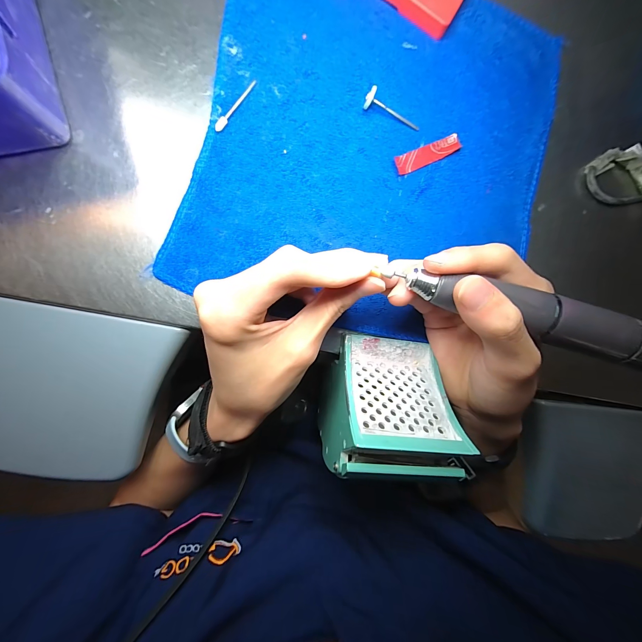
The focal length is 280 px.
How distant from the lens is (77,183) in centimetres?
19.8

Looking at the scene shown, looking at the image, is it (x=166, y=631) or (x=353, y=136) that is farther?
(x=353, y=136)

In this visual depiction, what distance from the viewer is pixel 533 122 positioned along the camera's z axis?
0.765 feet

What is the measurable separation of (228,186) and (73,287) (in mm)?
134

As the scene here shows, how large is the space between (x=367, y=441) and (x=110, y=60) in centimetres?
30.9

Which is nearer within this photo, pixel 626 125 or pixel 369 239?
pixel 369 239

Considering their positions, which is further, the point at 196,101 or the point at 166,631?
the point at 196,101

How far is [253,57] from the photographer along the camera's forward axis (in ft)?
0.679

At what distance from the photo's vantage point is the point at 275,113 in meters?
0.210

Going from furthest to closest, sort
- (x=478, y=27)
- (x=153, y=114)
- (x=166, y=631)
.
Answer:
(x=478, y=27) → (x=153, y=114) → (x=166, y=631)

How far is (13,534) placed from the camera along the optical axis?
22.5 centimetres

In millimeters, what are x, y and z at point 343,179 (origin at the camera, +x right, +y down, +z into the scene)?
(17, -109, 217)

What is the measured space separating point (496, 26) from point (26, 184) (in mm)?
375

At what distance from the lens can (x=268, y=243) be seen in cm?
21.5

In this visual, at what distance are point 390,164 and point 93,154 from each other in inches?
8.51

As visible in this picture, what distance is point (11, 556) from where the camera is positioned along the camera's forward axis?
0.695 ft

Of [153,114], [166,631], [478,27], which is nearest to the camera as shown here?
[166,631]

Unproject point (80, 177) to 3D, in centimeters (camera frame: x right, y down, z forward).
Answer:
(-16.9, -10.1, 19.8)

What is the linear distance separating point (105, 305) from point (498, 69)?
1.182 feet

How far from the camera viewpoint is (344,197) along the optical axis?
21.8 centimetres

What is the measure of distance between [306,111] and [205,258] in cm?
13.4

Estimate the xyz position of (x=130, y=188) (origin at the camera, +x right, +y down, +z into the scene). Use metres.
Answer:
(-0.136, -0.095, 0.202)

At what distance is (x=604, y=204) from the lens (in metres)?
0.240
